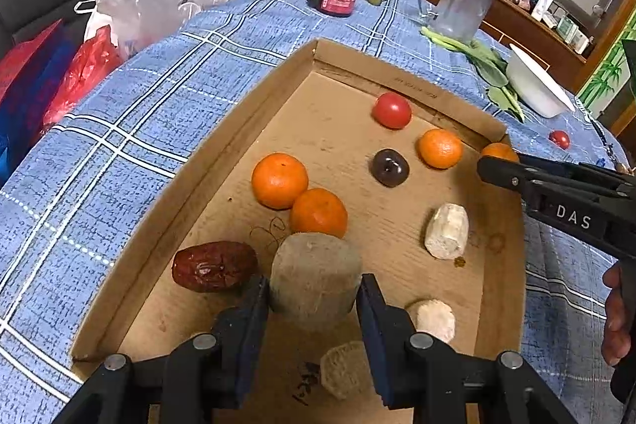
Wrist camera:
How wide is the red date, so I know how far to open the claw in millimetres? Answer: 24 millimeters
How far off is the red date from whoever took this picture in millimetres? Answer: 140 millimeters
